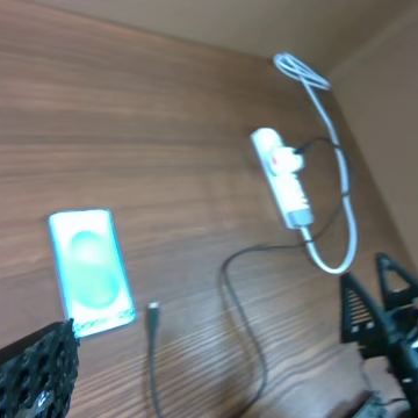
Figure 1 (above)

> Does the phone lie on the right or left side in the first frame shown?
left
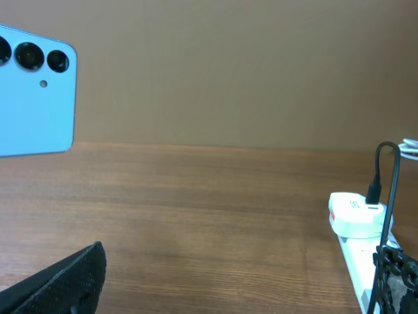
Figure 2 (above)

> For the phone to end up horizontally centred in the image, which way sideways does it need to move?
right
